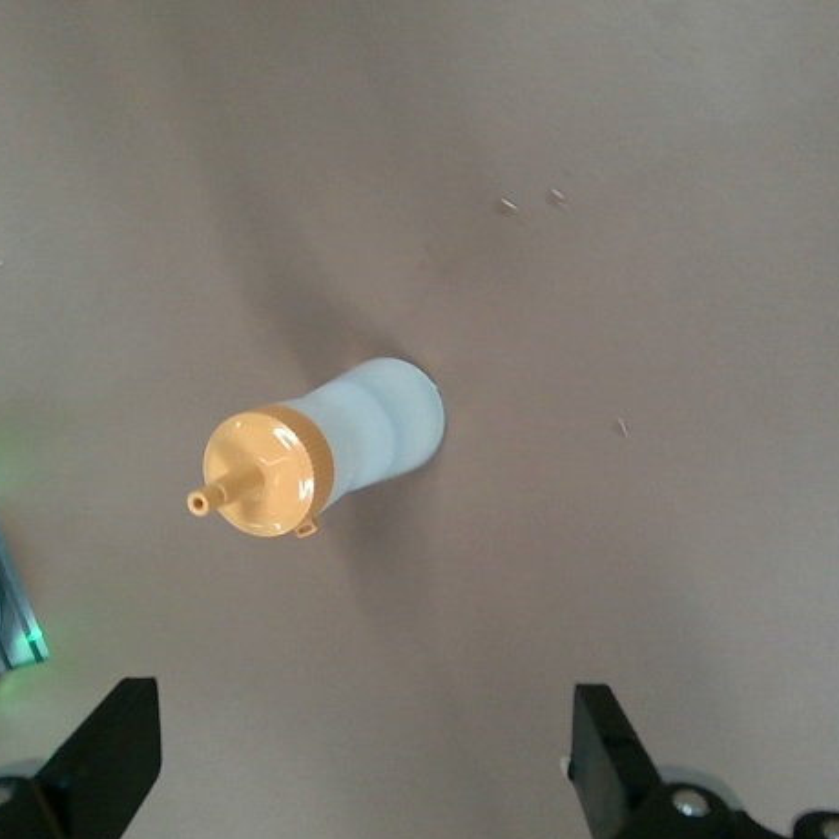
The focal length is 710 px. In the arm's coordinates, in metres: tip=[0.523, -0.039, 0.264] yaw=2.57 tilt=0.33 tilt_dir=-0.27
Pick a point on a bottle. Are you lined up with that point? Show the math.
Bottle: at (281, 460)
Spot straight below the gripper: (539, 449)
Gap right in the image ≈ -0.079 m
Gap up in the image ≈ 0.027 m
Image right, in the arm's axes = (cos(yaw), sin(yaw)) = (cos(2.57), sin(2.57)) = (-0.841, 0.541)
Image up, in the arm's axes = (-sin(yaw), cos(yaw)) = (-0.541, -0.841)
Move = gap right · image right + gap up · image up = -0.079 · (-0.841, 0.541) + 0.027 · (-0.541, -0.841) = (0.052, -0.065) m
Target = tip + move = (0.523, -0.039) + (0.052, -0.065) = (0.575, -0.104) m
Length of the move = √(0.052² + (-0.065)²) = 0.083 m
Lined up (within 0.02 m)? 0.083 ≥ 0.02, so no
